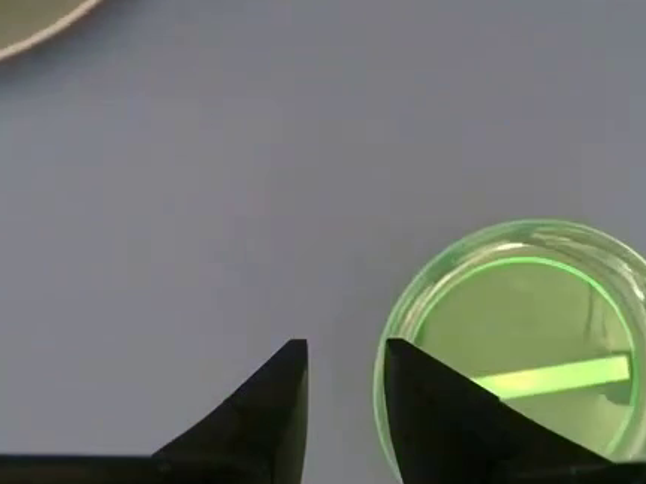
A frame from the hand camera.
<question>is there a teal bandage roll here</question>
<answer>nope</answer>
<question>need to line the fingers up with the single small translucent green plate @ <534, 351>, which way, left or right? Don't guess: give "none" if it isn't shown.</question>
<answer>right</answer>
